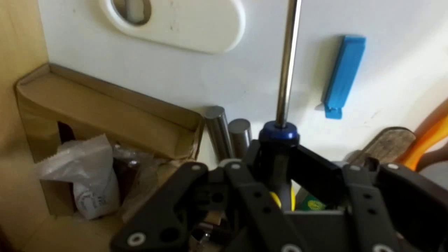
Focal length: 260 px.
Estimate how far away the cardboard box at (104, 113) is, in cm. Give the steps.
Actual span ≈ 14.9 cm
Opposite edges: (20, 113), (196, 113)
Apparent span = 196 - 20 = 176 px
Depth = focal length · actual span / apparent span = 260 · 14.9 / 176 = 22.0 cm
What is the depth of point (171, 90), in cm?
22.4
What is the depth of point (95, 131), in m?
0.208
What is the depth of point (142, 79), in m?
0.223
